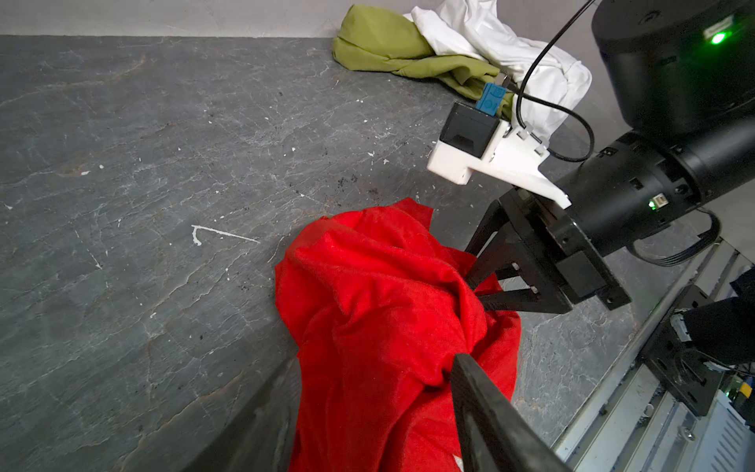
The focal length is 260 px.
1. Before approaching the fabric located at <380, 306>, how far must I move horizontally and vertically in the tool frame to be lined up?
0.4 centimetres right; 3.4 centimetres down
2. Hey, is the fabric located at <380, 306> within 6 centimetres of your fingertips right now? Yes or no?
no
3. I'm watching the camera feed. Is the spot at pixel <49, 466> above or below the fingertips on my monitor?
below
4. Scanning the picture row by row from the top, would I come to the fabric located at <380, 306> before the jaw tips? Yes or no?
yes
